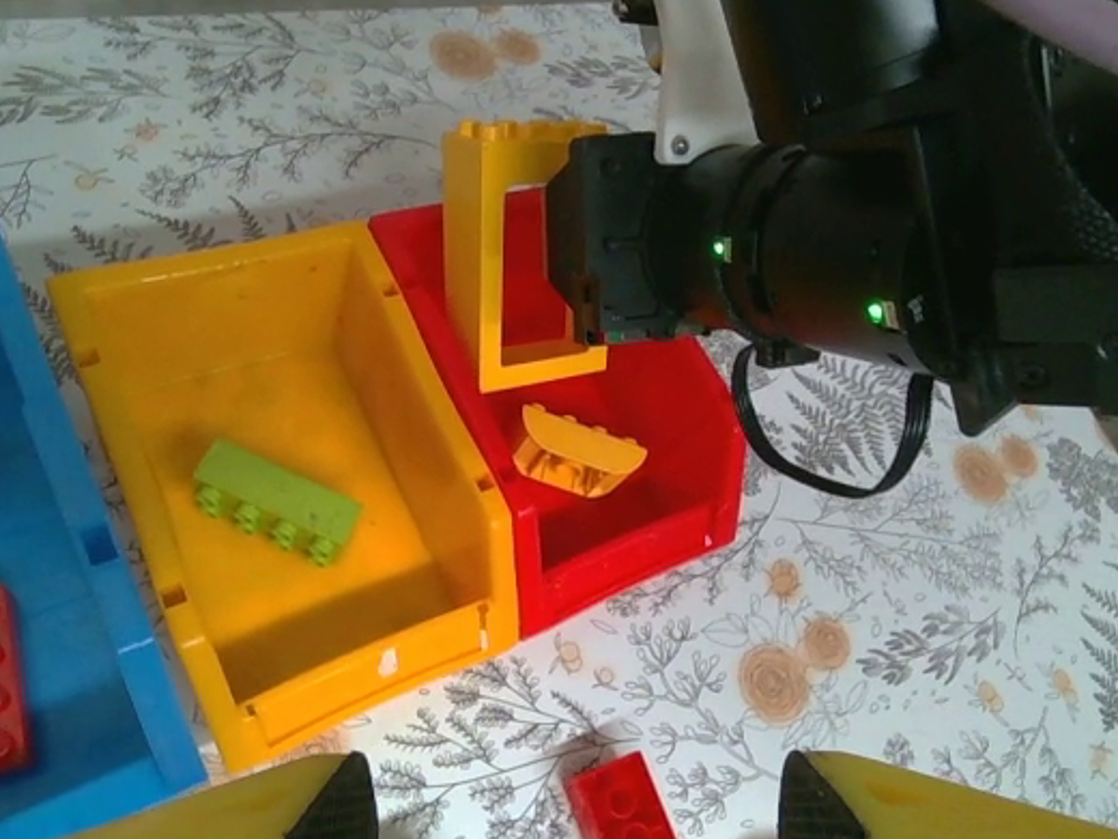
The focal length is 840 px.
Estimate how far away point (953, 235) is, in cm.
17.6
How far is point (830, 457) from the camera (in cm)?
48.4
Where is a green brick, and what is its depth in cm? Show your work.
Position in the image: (276, 502)
Edges: (196, 467), (350, 539)
Apparent span = sqrt((350 - 196)**2 + (539 - 467)**2) = 170 px
True span ~ 6.5 cm
Distance from the camera = focal length * true span / apparent span = 840 * 6.5 / 170 = 32.1 cm
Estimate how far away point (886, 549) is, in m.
0.471
